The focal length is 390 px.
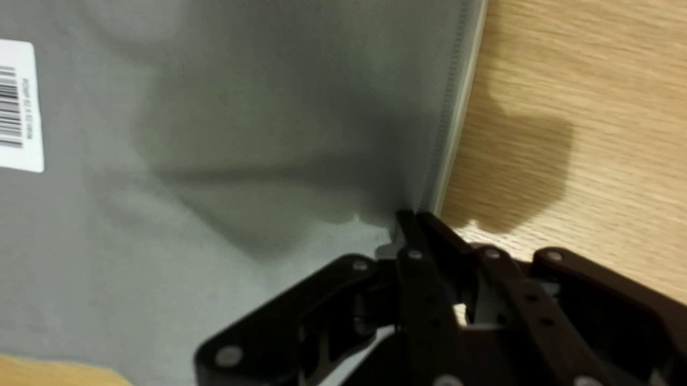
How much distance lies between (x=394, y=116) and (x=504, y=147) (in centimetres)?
4.9

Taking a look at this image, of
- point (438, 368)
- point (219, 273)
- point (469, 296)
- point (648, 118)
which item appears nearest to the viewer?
point (438, 368)

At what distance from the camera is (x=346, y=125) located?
0.158 m

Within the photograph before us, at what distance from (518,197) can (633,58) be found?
0.066m

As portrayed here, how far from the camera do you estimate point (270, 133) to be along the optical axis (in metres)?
0.162

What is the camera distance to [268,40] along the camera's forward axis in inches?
5.97

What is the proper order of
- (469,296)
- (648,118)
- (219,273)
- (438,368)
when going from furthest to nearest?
(219,273) → (648,118) → (469,296) → (438,368)

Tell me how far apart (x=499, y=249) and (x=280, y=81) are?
102 mm

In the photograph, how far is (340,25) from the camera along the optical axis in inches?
5.81

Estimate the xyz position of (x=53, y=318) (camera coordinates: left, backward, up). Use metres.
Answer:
(0.153, -0.207, -0.065)

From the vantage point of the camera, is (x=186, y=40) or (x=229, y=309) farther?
(x=229, y=309)

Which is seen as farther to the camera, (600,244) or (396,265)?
(600,244)

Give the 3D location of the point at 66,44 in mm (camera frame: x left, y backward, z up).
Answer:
(114, -160, 61)

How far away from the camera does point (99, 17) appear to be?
0.156m

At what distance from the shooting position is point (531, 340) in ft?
0.265

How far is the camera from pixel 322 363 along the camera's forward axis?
106mm

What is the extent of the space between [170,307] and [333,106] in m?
0.128

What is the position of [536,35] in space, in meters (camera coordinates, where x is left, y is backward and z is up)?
(-0.072, -0.149, 0.060)

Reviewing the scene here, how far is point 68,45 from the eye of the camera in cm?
16.0

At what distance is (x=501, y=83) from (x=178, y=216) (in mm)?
149

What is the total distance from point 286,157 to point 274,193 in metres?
0.017

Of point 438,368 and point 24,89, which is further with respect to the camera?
point 24,89

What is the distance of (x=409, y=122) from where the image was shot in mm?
155
